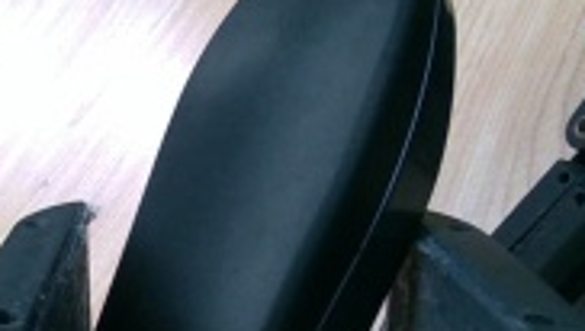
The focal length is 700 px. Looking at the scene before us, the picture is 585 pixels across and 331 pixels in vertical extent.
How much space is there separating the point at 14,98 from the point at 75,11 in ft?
0.222

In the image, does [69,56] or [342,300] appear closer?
[342,300]

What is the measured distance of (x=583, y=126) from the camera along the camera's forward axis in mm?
160

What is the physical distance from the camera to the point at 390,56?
8.6 cm

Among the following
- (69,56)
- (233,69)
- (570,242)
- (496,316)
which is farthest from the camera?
(69,56)

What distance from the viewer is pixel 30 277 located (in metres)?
0.078

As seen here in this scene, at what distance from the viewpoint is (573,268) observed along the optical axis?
153mm

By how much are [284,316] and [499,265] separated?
0.085ft

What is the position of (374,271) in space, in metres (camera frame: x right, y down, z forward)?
(0.010, 0.013, 0.087)

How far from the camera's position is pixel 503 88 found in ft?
0.822

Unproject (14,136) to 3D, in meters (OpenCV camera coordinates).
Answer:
(-0.146, -0.016, 0.352)

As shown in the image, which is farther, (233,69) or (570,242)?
(570,242)

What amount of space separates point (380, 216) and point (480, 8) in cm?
21.2

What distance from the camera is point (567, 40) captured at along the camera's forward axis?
0.254 meters

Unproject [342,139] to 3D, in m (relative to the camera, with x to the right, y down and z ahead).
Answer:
(0.005, -0.003, 0.084)

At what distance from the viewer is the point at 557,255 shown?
0.153 metres

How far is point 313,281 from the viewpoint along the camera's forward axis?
8.1 centimetres

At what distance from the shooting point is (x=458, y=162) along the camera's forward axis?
9.37 inches

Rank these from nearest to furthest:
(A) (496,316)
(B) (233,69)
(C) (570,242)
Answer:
(A) (496,316), (B) (233,69), (C) (570,242)

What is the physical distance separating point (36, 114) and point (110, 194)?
0.305ft

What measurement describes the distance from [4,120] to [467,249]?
1.080 ft

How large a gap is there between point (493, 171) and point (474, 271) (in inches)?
6.00

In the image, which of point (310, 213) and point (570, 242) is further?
point (570, 242)
